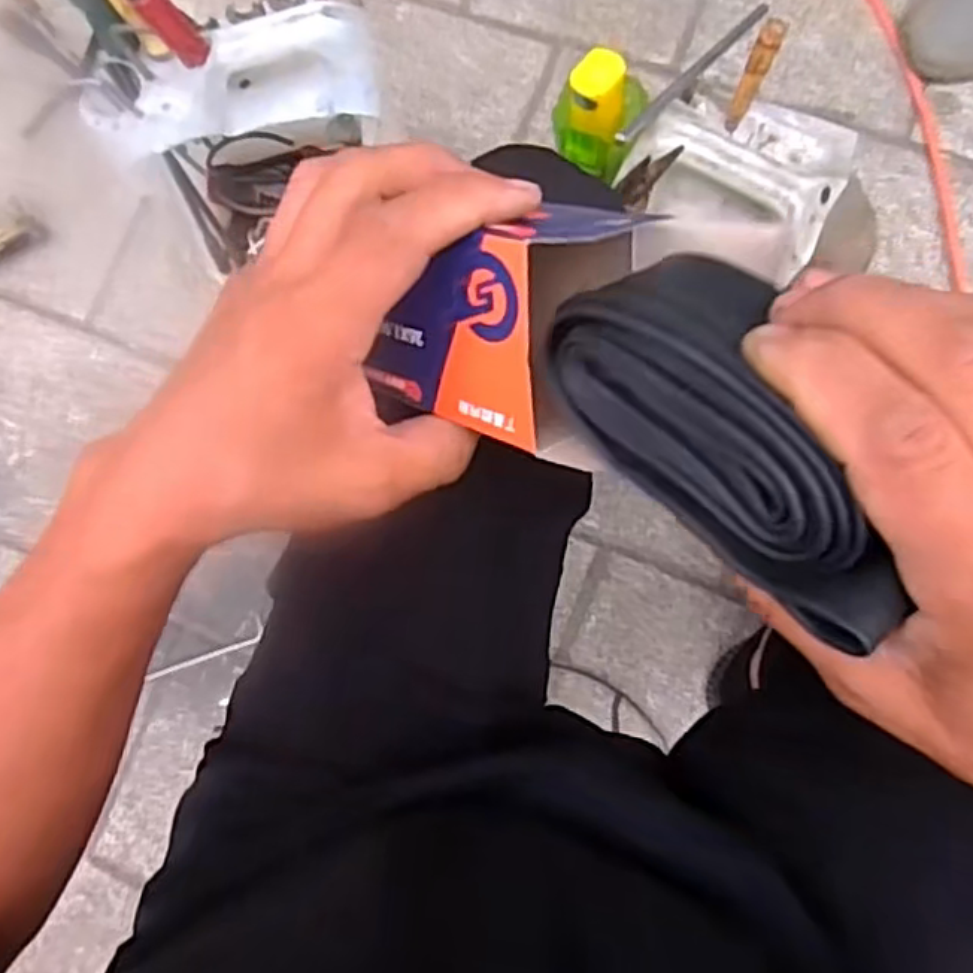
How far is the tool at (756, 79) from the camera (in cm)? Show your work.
Opposite edges: (779, 19), (728, 130)
True size parallel to the image plane: about 8.8 cm
Size in the image = sqrt((779 - 728)^2 + (130 - 19)^2) = 122 px
Focal length: about 910 px
Depth = focal length * true size / size in the image = 910 * 8.8 / 122 = 65.6 cm
